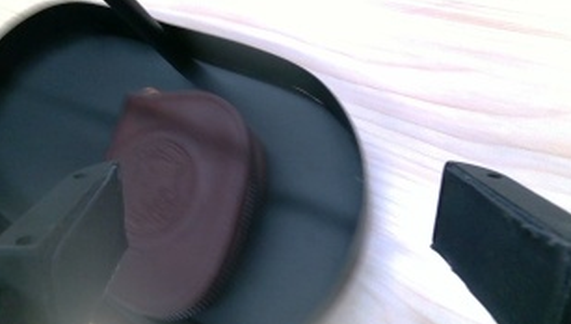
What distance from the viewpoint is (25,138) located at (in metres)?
0.269

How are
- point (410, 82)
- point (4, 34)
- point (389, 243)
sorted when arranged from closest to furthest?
point (389, 243) → point (410, 82) → point (4, 34)

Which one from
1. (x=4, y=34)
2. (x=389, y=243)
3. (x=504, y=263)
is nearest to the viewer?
(x=504, y=263)

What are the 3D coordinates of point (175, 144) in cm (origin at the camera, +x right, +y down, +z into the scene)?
(-5.6, -0.9, 19.9)

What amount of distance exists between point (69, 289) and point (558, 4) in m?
0.235

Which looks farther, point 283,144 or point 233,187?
point 283,144

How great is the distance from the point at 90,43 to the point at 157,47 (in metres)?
0.092

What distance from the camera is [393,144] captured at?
0.199 meters

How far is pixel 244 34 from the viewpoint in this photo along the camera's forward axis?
24.9 cm

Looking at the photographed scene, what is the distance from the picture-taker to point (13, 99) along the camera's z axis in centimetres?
28.7

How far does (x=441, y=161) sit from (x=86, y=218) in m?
0.160

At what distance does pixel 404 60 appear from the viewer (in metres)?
0.214

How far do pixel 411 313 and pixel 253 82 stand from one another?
14.1 cm

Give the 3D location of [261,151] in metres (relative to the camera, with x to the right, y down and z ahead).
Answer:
(-0.013, -0.005, 0.207)

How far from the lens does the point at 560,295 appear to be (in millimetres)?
68

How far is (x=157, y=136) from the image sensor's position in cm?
20.4

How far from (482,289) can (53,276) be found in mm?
80

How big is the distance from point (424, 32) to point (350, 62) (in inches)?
1.56

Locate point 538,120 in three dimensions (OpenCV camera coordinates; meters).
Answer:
(0.109, -0.018, 0.187)

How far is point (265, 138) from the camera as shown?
215 mm

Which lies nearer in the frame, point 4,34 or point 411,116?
point 411,116

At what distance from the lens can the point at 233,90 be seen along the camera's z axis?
0.232 meters
